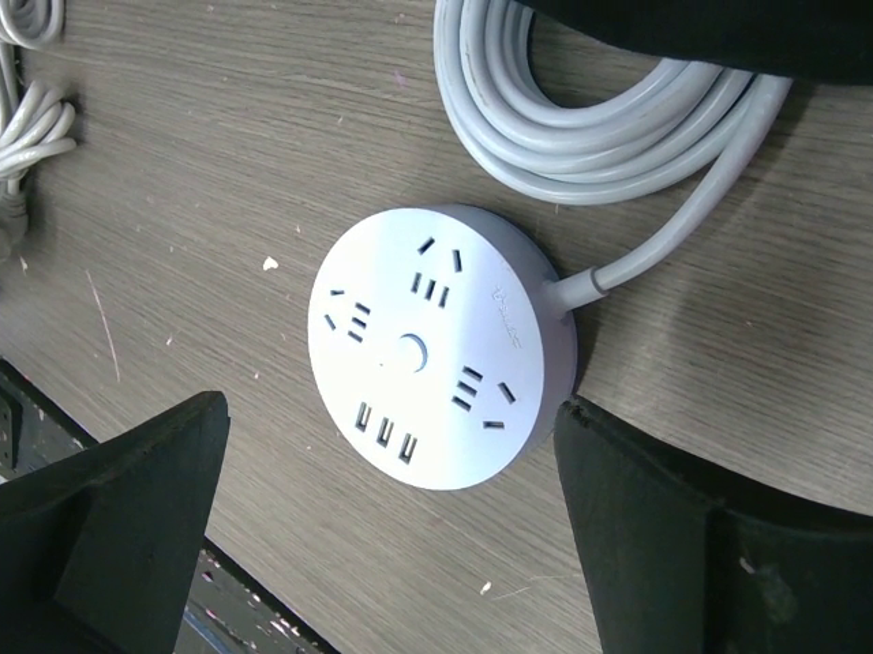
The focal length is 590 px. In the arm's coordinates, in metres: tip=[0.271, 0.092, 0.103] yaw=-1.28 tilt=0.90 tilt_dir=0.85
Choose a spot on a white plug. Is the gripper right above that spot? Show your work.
White plug: at (442, 337)
Going straight down, the gripper lands at: (493, 364)
Error right in the image ≈ -0.021 m
Error up in the image ≈ 0.008 m
Image right, in the arm's axes = (cos(yaw), sin(yaw)) = (cos(-1.28), sin(-1.28)) = (0.287, -0.958)
Image up, in the arm's axes = (-sin(yaw), cos(yaw)) = (0.958, 0.287)
Move = error right × image right + error up × image up = -0.021 × (0.287, -0.958) + 0.008 × (0.958, 0.287) = (0.002, 0.022) m
Goal = tip + move = (0.271, 0.092) + (0.002, 0.022) = (0.273, 0.114) m
Distance to move = √(0.002² + 0.022²) = 0.022 m
Lined up (within 0.02 m)? 0.022 ≥ 0.02, so no
